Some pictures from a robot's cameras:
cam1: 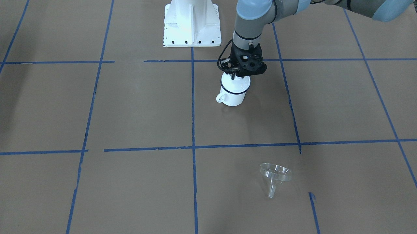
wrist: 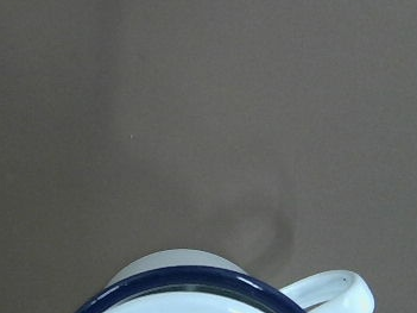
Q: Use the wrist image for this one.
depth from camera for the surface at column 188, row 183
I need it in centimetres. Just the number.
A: 28.5
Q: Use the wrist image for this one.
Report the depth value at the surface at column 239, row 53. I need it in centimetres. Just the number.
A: 29.0
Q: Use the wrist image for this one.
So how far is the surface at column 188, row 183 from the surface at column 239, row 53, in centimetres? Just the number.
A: 7.1
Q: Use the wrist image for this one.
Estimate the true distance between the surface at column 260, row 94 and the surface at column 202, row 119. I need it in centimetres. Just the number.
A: 3.2
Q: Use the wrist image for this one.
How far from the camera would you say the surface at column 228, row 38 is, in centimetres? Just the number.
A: 29.0
